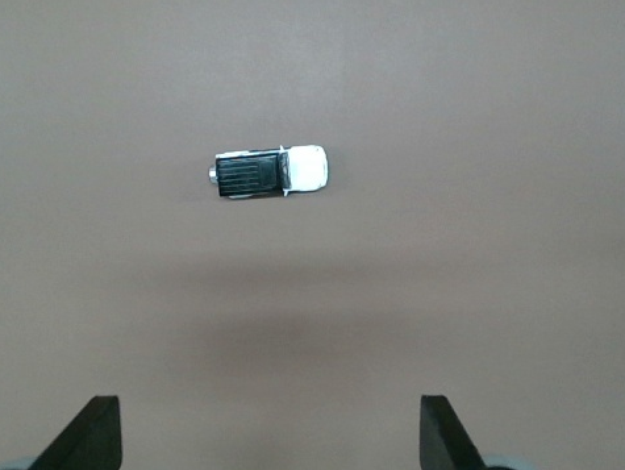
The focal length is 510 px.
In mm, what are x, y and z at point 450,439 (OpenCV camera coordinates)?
(33, 49, 125)

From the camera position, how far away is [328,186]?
0.60 meters

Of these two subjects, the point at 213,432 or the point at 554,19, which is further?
the point at 213,432

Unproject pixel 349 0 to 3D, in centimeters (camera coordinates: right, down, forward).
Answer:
(4.1, -26.5, 56.5)

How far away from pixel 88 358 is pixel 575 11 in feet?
2.33

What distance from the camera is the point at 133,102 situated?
580mm

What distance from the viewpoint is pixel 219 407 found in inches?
25.52

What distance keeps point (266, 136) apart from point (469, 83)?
0.24 m

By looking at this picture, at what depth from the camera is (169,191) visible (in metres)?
0.60

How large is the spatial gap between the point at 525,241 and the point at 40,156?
23.12 inches

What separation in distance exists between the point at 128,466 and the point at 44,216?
1.102 ft

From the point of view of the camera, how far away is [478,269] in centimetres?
62.3

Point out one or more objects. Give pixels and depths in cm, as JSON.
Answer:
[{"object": "white jeep toy", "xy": [269, 171], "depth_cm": 57.1}]

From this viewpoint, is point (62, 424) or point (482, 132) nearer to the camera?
point (482, 132)

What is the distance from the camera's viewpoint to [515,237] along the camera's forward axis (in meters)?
0.62

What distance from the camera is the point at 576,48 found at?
22.76 inches

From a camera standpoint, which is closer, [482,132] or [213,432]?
[482,132]

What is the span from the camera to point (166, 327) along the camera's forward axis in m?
0.63
